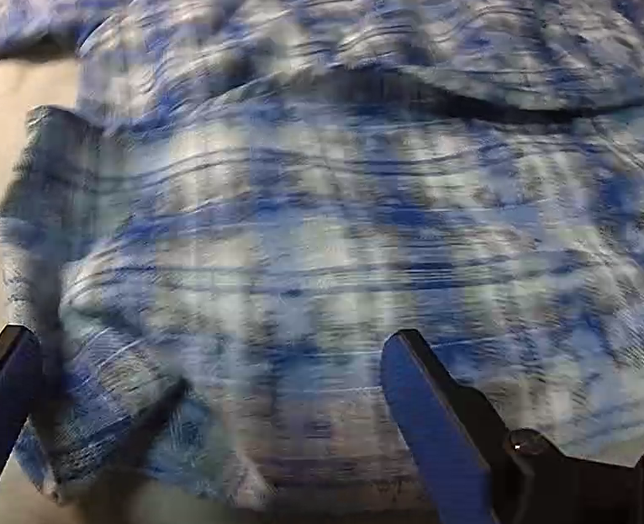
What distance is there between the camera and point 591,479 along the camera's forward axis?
76mm

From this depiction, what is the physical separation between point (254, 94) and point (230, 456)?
0.142 metres

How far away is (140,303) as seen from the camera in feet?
0.457

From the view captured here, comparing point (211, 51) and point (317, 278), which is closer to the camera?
point (317, 278)

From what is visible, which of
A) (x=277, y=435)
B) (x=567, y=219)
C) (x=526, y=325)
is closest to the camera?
(x=277, y=435)

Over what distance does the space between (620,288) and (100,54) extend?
0.859 feet

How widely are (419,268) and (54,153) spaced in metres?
0.134

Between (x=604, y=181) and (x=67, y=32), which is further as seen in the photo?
(x=67, y=32)

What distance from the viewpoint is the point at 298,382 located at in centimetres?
13.2

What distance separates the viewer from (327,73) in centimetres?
20.2

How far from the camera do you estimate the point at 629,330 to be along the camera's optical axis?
14.4 cm

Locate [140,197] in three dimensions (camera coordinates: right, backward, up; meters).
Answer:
(-0.063, -0.172, 0.022)

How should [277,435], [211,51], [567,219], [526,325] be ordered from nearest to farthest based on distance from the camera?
1. [277,435]
2. [526,325]
3. [567,219]
4. [211,51]

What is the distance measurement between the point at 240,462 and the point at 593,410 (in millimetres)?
100

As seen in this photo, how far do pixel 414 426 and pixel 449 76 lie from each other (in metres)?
0.157

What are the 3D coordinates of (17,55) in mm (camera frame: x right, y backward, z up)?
(-175, -245, 119)

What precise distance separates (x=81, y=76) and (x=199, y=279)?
0.504 feet

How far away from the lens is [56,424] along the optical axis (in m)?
0.120

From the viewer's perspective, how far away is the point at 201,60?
8.90 inches

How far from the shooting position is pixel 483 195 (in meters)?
0.181

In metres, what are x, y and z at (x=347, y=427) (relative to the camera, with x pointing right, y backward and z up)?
(0.008, -0.128, -0.042)

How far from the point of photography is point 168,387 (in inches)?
5.13

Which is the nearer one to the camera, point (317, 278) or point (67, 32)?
point (317, 278)
